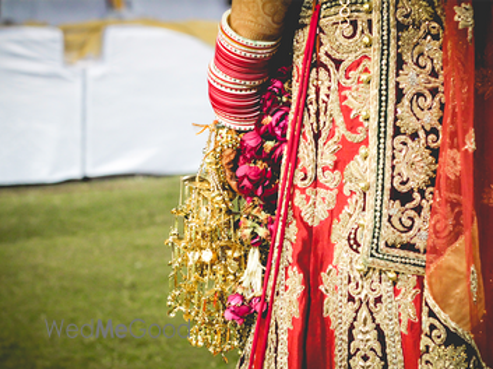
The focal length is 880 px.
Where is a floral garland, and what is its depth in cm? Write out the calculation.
Location: (259, 193)
Edge pixels: (242, 324), (281, 67)
Span in pixels = sqrt((281 - 242)**2 + (324 - 67)**2) = 260 px
True span ~ 29.7 cm
Distance from the camera = focal length * true span / span in pixels = 880 * 29.7 / 260 = 100.5 cm
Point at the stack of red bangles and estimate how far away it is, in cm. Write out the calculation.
Location: (238, 77)
Edge pixels: (229, 11), (235, 129)
Span in pixels = sqrt((235 - 229)**2 + (129 - 11)**2) = 118 px
True span ~ 12.8 cm
Distance from the camera = focal length * true span / span in pixels = 880 * 12.8 / 118 = 95.5 cm
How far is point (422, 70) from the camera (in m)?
0.907
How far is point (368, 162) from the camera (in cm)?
91.9
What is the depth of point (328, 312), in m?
0.945
